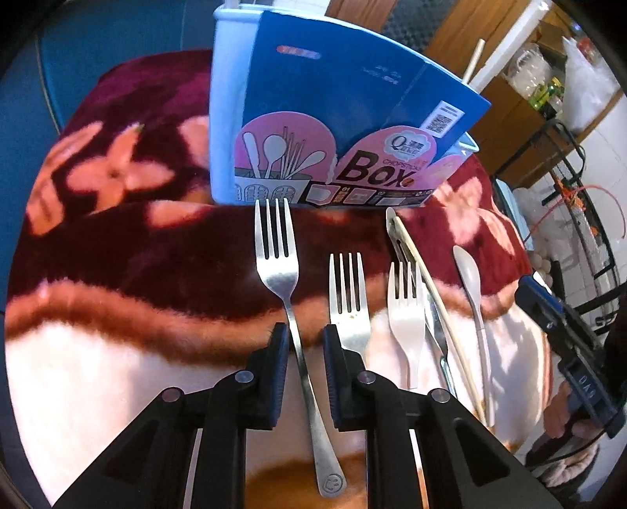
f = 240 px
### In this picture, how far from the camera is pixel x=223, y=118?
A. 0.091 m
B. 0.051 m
A.

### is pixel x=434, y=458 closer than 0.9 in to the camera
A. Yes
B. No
B.

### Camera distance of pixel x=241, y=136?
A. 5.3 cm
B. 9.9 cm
B.

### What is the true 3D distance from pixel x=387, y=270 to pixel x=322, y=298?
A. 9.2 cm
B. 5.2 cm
B.

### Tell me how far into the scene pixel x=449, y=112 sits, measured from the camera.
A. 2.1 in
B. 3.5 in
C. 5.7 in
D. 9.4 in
B.

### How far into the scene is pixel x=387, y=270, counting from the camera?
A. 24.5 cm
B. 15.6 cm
B.

